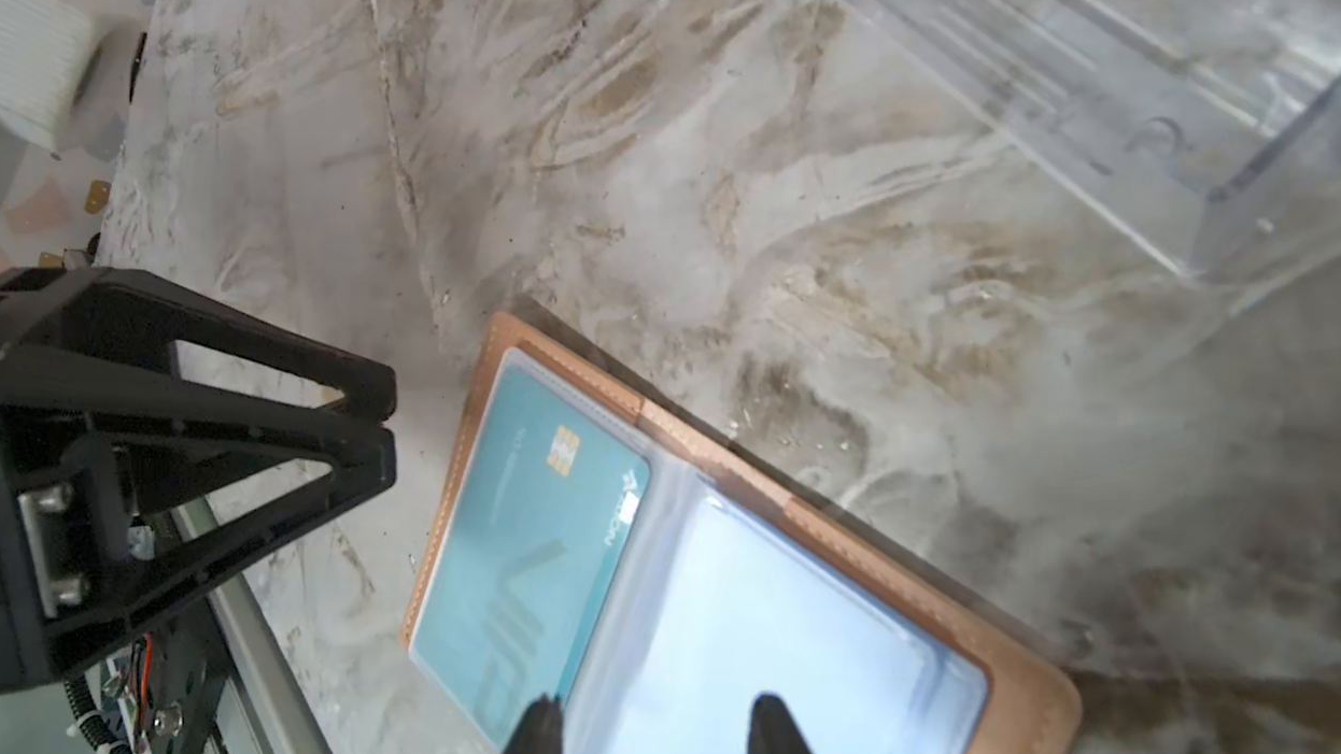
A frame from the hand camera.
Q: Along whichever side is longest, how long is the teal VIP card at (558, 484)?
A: approximately 3.4 inches
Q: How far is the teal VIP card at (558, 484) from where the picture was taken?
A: approximately 7.2 inches
